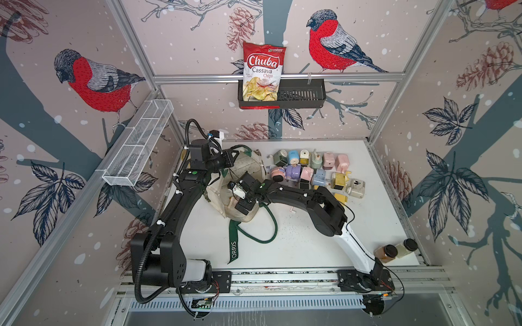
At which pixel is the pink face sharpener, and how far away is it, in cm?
(277, 173), 99.6 cm
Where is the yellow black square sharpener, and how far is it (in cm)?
(338, 180), 99.2 cm
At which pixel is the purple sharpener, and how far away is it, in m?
(295, 172), 1.012 m
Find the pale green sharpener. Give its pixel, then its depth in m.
(316, 163), 1.046 m
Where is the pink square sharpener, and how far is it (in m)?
(342, 161), 1.032 m
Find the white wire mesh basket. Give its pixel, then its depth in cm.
(122, 171), 70.2 cm
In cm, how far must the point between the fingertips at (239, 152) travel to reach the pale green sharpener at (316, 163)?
44.3
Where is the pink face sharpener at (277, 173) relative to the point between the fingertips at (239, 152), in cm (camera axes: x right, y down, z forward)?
16.8, 10.2, 17.7
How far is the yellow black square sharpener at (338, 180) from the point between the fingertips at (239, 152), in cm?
52.1
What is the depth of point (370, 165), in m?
1.122
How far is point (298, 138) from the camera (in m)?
1.273
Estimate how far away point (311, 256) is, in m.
0.813
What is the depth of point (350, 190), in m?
0.962
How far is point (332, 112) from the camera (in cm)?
113.6
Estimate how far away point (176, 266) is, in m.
0.425
